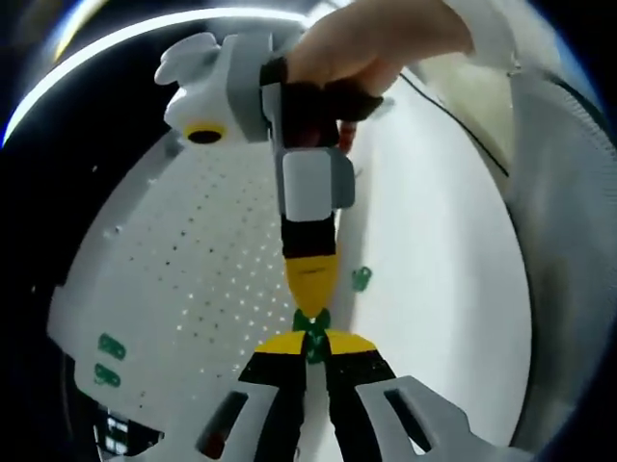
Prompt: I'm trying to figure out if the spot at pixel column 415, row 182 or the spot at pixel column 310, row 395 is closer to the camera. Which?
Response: the spot at pixel column 310, row 395

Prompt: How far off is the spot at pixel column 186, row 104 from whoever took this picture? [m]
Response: 0.079 m

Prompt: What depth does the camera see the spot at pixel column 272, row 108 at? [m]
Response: 0.082 m

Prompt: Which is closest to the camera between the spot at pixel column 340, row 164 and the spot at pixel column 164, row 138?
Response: the spot at pixel column 340, row 164

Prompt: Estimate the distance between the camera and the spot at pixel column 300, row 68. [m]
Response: 0.076 m

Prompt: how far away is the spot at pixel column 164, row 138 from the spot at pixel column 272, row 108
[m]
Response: 3.642 m

